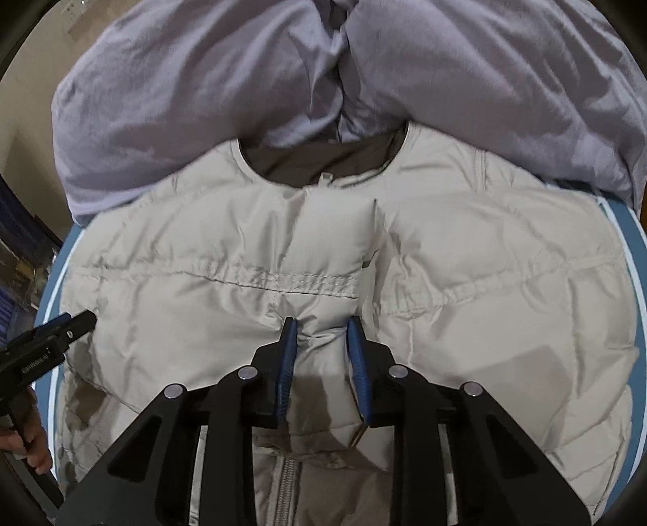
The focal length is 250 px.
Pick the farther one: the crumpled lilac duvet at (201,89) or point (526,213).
The crumpled lilac duvet at (201,89).

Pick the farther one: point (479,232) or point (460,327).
Point (479,232).

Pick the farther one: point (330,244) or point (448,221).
Point (448,221).

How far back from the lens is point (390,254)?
5.5 in.

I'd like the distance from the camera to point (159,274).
5.2 in.

